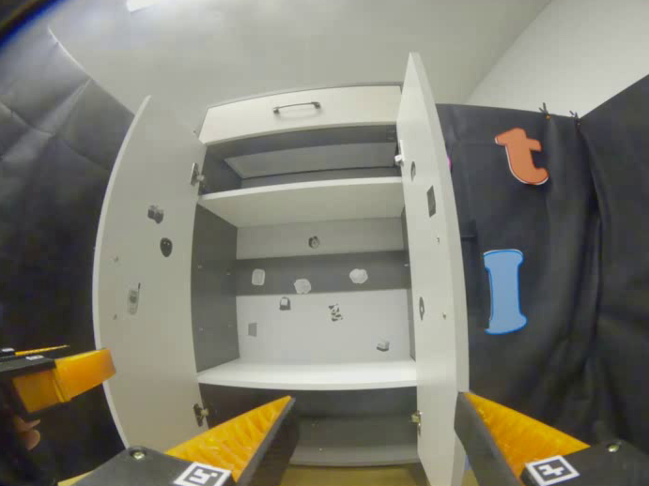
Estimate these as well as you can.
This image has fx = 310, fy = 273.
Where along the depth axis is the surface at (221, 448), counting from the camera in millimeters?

85 mm

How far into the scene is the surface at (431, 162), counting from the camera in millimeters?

344 mm

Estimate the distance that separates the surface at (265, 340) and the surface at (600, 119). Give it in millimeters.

1480 mm

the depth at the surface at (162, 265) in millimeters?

523 mm

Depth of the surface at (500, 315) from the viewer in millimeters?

771 mm

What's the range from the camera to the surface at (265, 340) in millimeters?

803 mm

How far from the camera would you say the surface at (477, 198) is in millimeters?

865 mm

